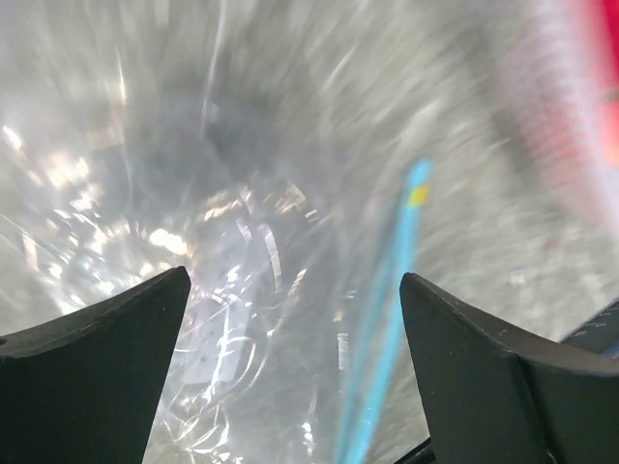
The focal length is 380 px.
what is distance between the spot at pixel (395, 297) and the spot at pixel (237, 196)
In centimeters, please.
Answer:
15.8 cm.
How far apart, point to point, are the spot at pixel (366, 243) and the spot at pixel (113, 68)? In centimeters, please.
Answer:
19.8 cm.
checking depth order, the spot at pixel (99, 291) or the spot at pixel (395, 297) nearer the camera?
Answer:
The spot at pixel (99, 291).
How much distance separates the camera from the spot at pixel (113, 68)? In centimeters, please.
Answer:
20.1 cm.
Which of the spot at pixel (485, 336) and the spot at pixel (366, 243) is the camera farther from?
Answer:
The spot at pixel (366, 243).
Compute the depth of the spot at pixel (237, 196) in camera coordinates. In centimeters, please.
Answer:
24.5 cm.
